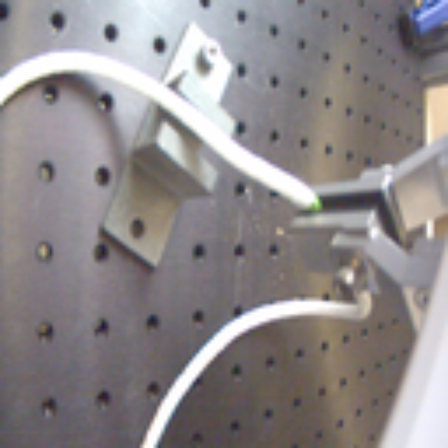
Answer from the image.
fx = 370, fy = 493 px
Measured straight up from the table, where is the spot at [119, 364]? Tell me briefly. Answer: It's 0.0 cm up.
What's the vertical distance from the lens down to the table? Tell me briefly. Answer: The camera is at 15.7 cm.
